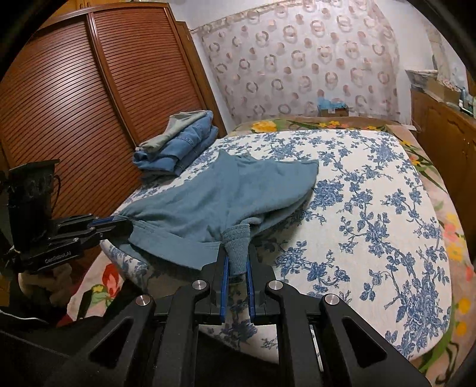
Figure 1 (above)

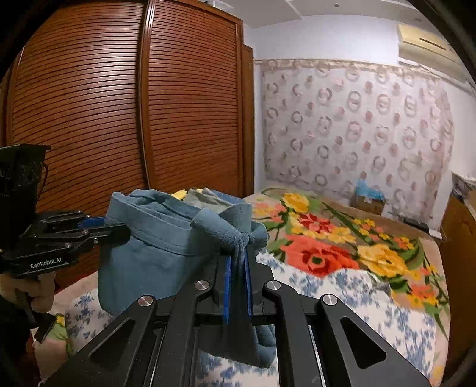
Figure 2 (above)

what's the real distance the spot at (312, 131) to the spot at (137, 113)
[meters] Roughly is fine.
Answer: 1.60 meters
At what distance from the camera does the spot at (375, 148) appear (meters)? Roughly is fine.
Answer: 1.30 meters
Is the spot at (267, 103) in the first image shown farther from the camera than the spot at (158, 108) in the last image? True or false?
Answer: true
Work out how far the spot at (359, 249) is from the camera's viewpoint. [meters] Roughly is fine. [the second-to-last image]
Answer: 0.20 meters
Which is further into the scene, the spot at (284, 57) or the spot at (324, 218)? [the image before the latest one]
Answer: the spot at (284, 57)
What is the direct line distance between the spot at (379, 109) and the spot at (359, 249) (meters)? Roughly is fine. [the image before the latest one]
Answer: 2.02 meters
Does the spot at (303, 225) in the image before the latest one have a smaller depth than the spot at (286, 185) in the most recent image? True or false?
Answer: true
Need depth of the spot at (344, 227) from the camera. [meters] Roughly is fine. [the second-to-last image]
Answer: 0.23 meters
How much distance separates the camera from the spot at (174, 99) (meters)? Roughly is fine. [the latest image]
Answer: 0.76 meters
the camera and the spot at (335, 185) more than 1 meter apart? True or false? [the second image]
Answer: true
